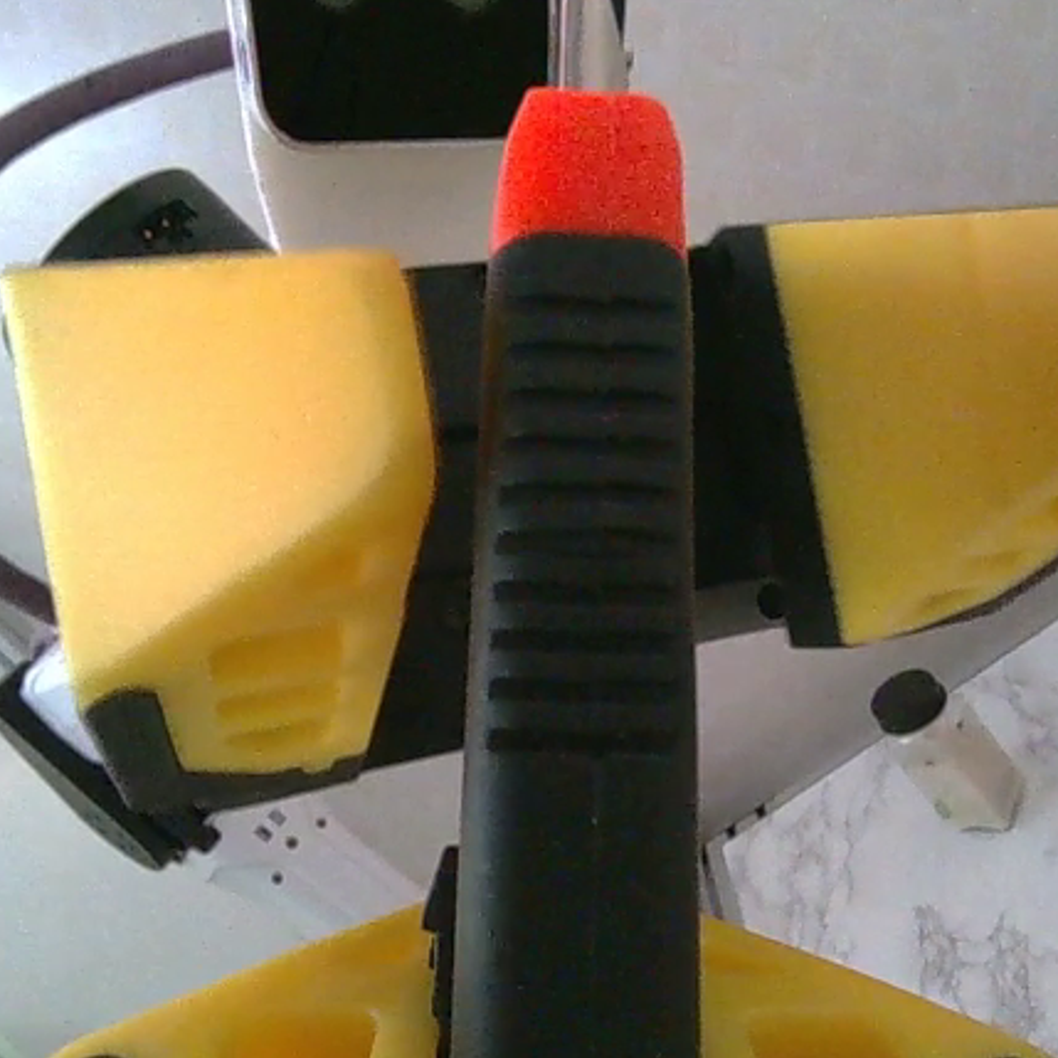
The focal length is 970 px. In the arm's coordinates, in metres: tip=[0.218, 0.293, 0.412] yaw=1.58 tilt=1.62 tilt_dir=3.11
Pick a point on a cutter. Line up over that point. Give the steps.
Cutter: at (583, 602)
Spot straight below the gripper: (563, 957)
Error right in the image ≈ 0.028 m
Error up in the image ≈ -0.017 m, after correcting for the viewing angle (in raw pixels, the point is above the landing spot)
Image right, in the arm's axes = (cos(yaw), sin(yaw)) = (cos(1.58), sin(1.58)) = (-0.009, 1.000)
Image up, in the arm's axes = (-sin(yaw), cos(yaw)) = (-1.000, -0.009)
Move = error right × image right + error up × image up = 0.028 × (-0.009, 1.000) + (-0.017) × (-1.000, -0.009) = (0.017, 0.028) m
New position = tip + move = (0.218, 0.293) + (0.017, 0.028) = (0.235, 0.321) m
Distance to move = √(0.017² + 0.028²) = 0.033 m
Lined up to begin with (within 0.02 m)? 0.033 ≥ 0.02, so no
